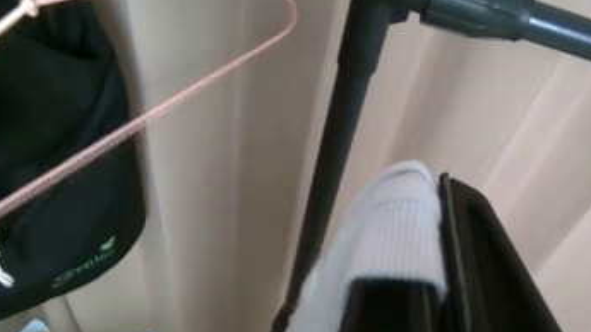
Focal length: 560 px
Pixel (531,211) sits 74 centimeters from the camera.
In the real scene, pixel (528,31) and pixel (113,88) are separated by 43 centimeters, point to point.
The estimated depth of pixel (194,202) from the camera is 89 centimeters.
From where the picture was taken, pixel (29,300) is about 75 centimeters away.
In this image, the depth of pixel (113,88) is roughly 59 centimeters.
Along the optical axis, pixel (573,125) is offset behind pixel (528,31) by 36 centimeters.
